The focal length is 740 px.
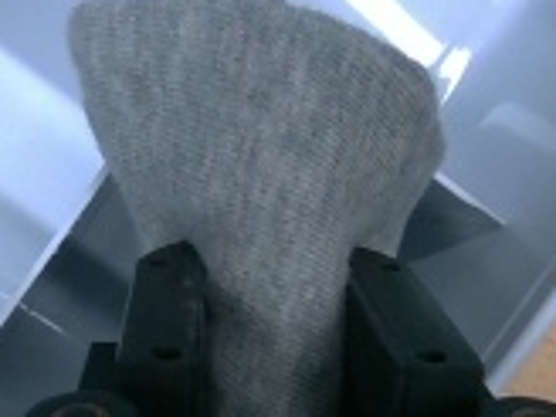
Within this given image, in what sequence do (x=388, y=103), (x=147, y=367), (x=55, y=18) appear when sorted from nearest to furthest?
(x=147, y=367) → (x=388, y=103) → (x=55, y=18)

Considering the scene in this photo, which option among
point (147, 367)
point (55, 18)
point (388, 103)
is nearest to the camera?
point (147, 367)

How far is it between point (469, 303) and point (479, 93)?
0.071 m

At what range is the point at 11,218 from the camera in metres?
0.164

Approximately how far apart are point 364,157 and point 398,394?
3.2cm

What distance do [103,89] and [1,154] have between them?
7.8cm

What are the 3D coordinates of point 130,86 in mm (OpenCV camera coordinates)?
(-19, -15, 94)

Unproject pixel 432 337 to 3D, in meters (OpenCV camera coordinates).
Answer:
(0.017, 0.014, 0.081)

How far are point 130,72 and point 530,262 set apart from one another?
6.6 centimetres

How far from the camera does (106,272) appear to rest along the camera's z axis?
167 millimetres

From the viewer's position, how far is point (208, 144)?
0.305 feet

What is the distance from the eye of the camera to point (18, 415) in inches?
4.90

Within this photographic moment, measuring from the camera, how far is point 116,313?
16.8 cm

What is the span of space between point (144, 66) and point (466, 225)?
67 mm

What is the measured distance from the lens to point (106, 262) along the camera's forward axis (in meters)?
0.167

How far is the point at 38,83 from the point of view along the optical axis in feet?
0.541

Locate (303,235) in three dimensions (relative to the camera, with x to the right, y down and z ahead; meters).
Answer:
(0.003, 0.004, 0.093)

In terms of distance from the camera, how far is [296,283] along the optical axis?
0.093 m

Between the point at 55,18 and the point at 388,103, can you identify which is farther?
the point at 55,18

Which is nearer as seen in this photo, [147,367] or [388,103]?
[147,367]

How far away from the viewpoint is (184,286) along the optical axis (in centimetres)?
8.9
